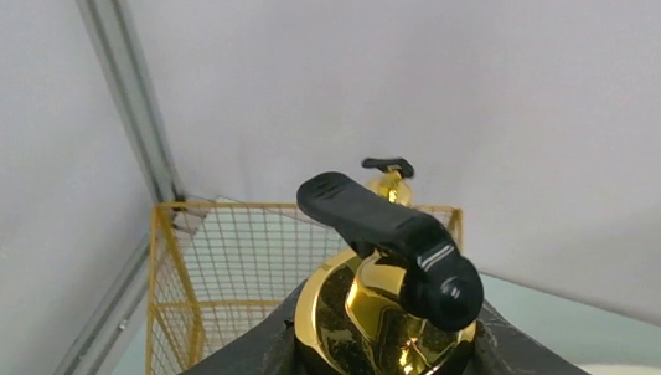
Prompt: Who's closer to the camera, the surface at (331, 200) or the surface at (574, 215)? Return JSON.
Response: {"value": "surface at (331, 200)"}

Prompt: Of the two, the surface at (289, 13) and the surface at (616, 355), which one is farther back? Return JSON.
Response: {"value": "surface at (616, 355)"}

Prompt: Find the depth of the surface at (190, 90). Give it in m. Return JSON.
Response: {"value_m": 0.620}

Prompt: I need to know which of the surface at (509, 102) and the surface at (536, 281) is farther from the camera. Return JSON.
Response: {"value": "surface at (536, 281)"}

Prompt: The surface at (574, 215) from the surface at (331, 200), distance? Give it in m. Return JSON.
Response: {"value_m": 0.535}

